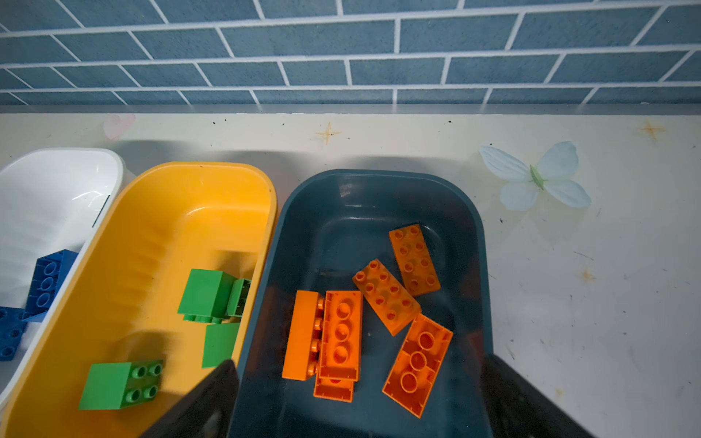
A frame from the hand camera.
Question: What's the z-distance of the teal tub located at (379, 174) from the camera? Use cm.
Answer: about 21.5 cm

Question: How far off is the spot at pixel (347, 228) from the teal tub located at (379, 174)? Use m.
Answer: about 0.073 m

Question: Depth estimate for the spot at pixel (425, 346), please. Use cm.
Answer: about 20.1 cm

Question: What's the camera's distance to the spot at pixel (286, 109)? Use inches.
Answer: about 14.8 in

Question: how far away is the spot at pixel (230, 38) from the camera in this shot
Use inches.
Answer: about 12.2 in

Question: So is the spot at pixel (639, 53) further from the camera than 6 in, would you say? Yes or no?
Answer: yes

